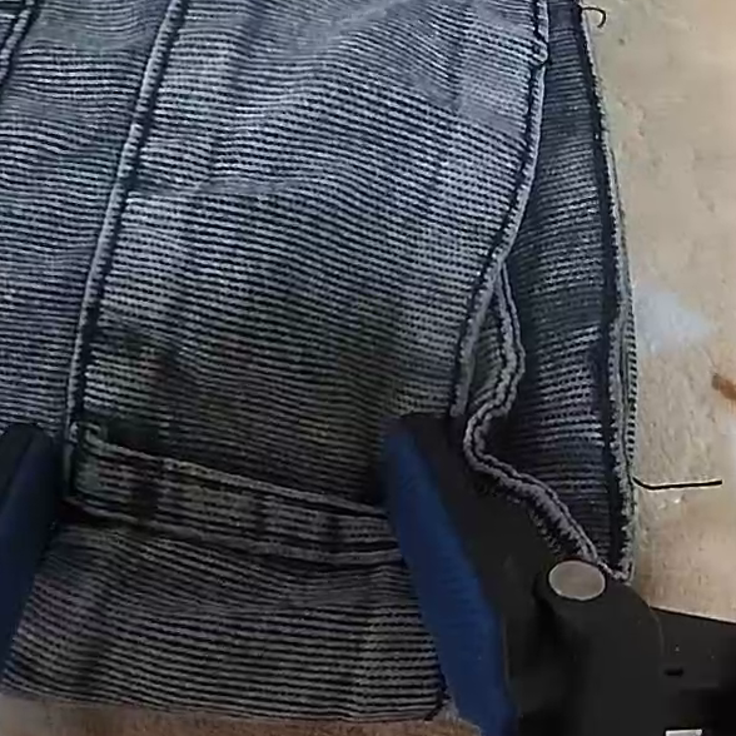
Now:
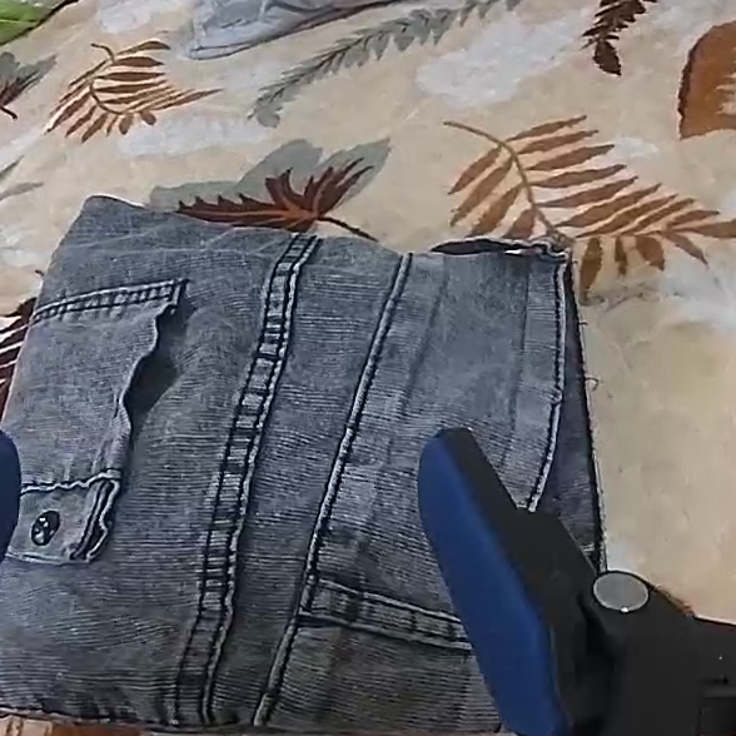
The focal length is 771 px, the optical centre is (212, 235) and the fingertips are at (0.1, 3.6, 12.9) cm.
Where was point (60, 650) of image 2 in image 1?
out of view
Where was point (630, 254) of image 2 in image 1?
out of view
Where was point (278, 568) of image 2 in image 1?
[20, 400]
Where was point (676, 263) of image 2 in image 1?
out of view
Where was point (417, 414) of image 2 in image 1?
[264, 88]
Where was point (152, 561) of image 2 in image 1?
out of view
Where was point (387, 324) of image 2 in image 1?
out of view
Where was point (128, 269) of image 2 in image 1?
out of view
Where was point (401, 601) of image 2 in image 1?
[236, 474]
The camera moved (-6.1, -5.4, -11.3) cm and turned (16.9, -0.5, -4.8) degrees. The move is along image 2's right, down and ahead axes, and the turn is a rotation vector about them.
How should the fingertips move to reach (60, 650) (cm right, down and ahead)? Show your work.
In image 1: out of view, so can't triangulate
Estimated depth: about 21.5 cm
Right of the camera: about -4.8 cm
Down from the camera: about 13.1 cm
From the fingertips = (right, down, depth) - fingertips = (-4.8, 13.1, 21.5) - (0.1, 3.6, 12.9) = (-4.9, 9.5, 8.6) cm
Between the fingers? no
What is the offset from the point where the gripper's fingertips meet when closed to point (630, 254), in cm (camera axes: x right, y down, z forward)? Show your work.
In image 1: out of view, so can't triangulate
Estimated depth: about 31.5 cm
Right of the camera: about 19.1 cm
Down from the camera: about 0.9 cm
From the fingertips = (right, down, depth) - fingertips = (19.1, 0.9, 31.5) - (0.1, 3.6, 12.9) = (19.0, -2.7, 18.6) cm
Between the fingers? no
